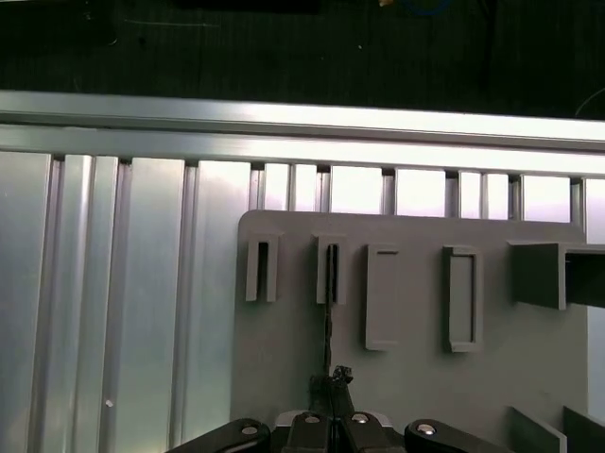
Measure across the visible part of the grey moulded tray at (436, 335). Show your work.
True span ≈ 20.8 cm
Edge pixels: (234, 323), (586, 339)
Span in pixels = √((586 - 234)² + (339 - 323)²) = 352 px
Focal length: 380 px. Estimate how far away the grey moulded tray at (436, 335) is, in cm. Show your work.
Depth = focal length × true span / span in pixels = 380 × 20.8 / 352 = 22.5 cm
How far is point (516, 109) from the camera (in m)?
1.072
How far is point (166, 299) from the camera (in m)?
0.218
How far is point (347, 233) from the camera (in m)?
0.217
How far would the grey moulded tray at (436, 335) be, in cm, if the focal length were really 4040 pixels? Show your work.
Depth = focal length × true span / span in pixels = 4040 × 20.8 / 352 = 238.7 cm
